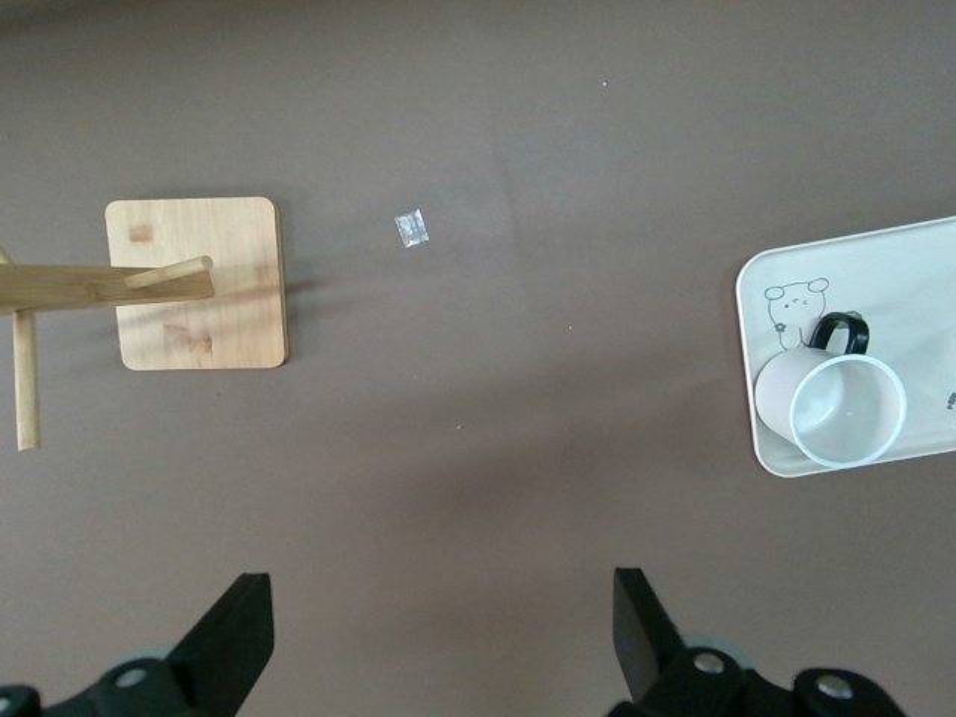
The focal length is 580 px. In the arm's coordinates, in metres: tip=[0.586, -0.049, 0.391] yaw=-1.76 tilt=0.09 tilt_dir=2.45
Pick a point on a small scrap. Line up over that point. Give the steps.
Small scrap: pixel (411, 226)
Going straight down, the gripper lands at: (489, 362)
Offset right in the image ~ -0.069 m
Offset up in the image ~ 0.128 m
Image right, in the arm's axes = (cos(yaw), sin(yaw)) = (cos(-1.76), sin(-1.76)) = (-0.188, -0.982)
Image up, in the arm's axes = (-sin(yaw), cos(yaw)) = (0.982, -0.188)
Move = offset right * image right + offset up * image up = -0.069 * (-0.188, -0.982) + 0.128 * (0.982, -0.188) = (0.139, 0.044) m
Target = tip + move = (0.586, -0.049) + (0.139, 0.044) = (0.725, -0.005) m
Length of the move = sqrt(0.139**2 + 0.044**2) = 0.146 m
Lined up before moving (within 0.02 m)? 0.146 >= 0.02, so no
